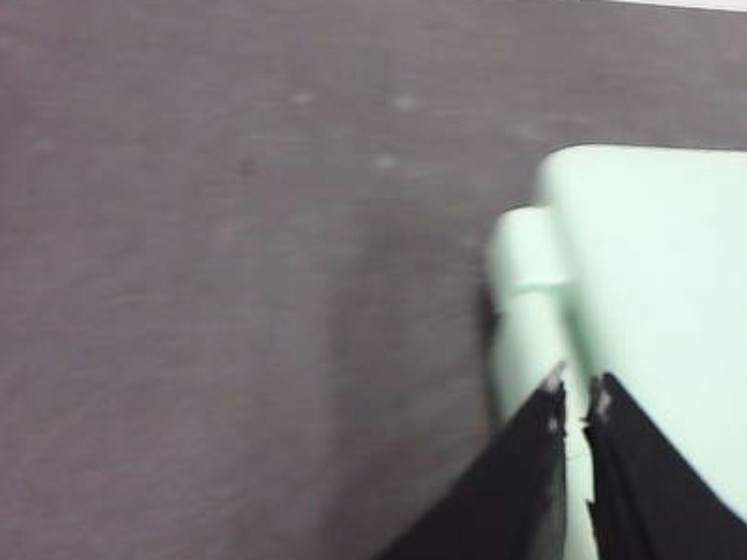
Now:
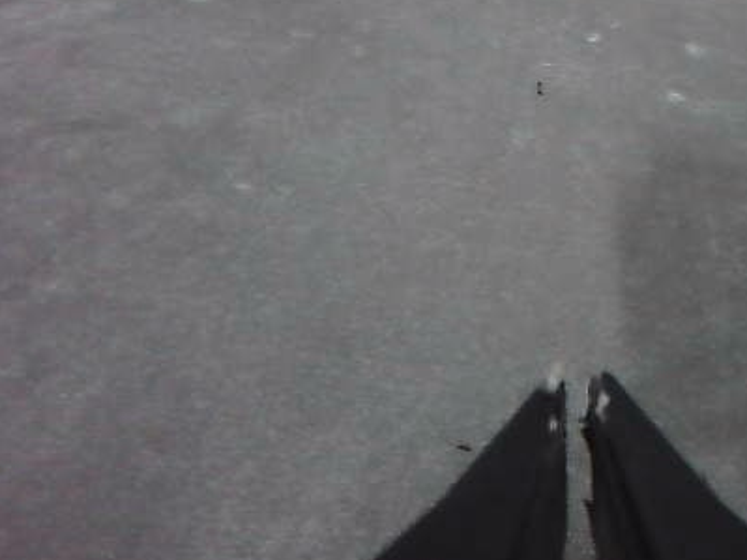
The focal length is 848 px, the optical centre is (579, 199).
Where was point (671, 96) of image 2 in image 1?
[382, 162]
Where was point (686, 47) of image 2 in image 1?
[396, 101]
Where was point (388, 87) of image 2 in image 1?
[81, 188]
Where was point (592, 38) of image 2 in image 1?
[300, 99]
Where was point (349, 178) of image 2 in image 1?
[43, 310]
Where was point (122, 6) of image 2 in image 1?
out of view
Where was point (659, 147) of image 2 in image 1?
[369, 223]
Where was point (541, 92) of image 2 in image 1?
[248, 174]
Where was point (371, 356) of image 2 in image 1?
[82, 515]
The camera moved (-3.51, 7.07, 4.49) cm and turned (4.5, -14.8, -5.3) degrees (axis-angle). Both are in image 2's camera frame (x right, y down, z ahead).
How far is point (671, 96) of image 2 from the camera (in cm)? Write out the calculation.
Match in image 1: (382, 162)
Lens distortion: small
With the camera's turn undone = (382, 162) rotated by (-4.5, 14.8, 5.3) degrees = (605, 221)
Shift in y = 221 - 96 = 125 px
Pixels from centre = 221 - 199 = 22 px
Depth = (focal length * move down - pixels from centre * move ahead) / shift = (848 * 7.07 - 22 * 4.49) / 125 = (5995.36 - 98.78) / 125 = 5896.58 / 125 = 47.2 cm
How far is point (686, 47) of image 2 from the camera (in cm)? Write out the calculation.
Match in image 1: (396, 101)
Lens distortion: small
With the camera's turn undone = (396, 101) rotated by (-4.5, 14.8, 5.3) degrees = (625, 164)
Shift in y = 164 - 47 = 117 px
Pixels from centre = 164 - 199 = -35 px
Depth = (focal length * move down - pixels from centre * move ahead) / shift = (848 * 7.07 - (-35) * 4.49) / 117 = (5995.36 - (-157.15)) / 117 = 6152.51 / 117 = 52.6 cm
